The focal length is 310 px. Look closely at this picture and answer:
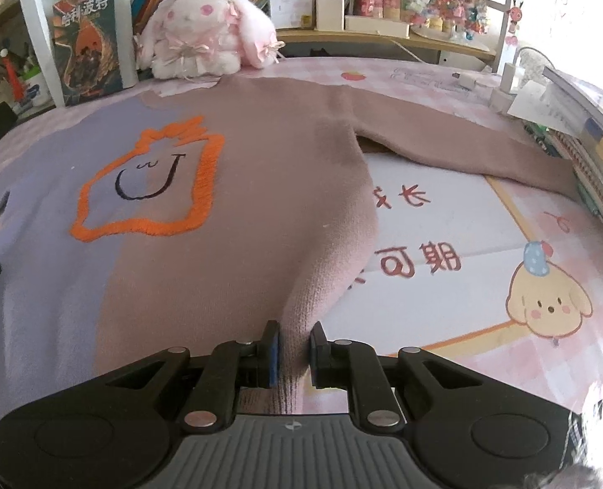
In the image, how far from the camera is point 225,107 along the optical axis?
13.00 inches

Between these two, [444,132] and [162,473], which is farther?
[444,132]

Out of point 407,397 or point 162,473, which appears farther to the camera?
point 407,397

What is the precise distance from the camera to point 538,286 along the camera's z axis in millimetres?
185

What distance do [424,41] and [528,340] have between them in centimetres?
57.1

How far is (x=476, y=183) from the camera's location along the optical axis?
257 mm

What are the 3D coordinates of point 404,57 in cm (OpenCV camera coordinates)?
(21.2, -38.0, 52.3)

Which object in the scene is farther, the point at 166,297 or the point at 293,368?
the point at 166,297

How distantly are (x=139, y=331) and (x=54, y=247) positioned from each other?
0.425 ft

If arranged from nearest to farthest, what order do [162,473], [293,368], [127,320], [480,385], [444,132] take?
[162,473] → [480,385] → [293,368] → [127,320] → [444,132]

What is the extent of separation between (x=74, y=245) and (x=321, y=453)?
0.799 ft

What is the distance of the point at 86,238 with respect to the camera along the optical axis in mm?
206

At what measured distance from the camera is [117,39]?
36.1 centimetres

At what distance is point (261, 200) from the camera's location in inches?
8.88

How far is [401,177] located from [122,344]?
0.245 m

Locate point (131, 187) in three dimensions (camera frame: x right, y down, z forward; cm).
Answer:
(-15.0, -5.2, 24.3)

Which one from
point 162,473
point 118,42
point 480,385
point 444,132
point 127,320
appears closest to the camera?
point 162,473

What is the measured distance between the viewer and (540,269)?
7.65 inches

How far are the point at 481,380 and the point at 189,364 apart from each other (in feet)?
0.264

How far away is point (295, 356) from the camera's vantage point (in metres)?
0.119

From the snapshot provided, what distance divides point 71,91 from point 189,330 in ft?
1.849

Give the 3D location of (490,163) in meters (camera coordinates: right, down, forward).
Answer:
(0.195, -0.085, 0.270)

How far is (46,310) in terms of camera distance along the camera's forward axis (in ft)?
0.526
